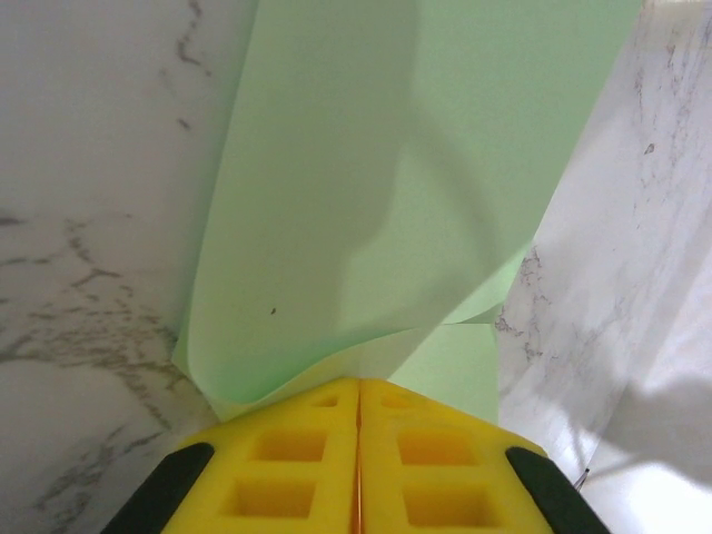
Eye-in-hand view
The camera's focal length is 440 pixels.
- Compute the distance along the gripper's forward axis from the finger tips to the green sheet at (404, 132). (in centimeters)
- 0.7 centimeters
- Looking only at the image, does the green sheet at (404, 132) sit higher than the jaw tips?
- yes
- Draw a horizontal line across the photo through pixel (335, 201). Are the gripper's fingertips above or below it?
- below
